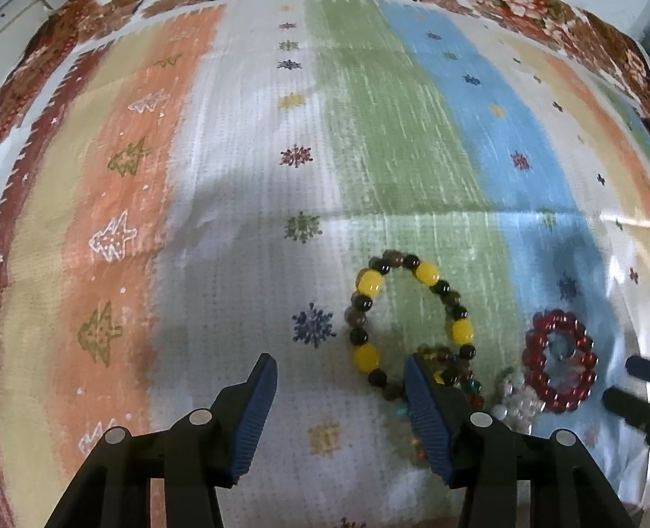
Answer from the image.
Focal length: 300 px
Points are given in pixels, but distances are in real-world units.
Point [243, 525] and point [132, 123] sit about 0.304 meters from each other.
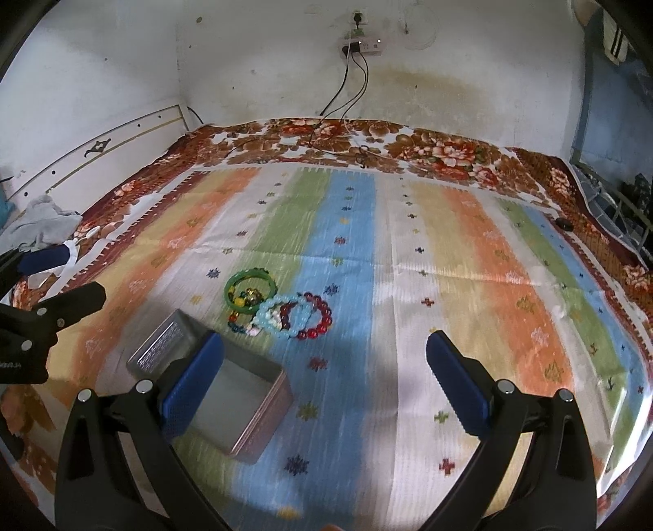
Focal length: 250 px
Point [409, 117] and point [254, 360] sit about 1.127 meters from each other.
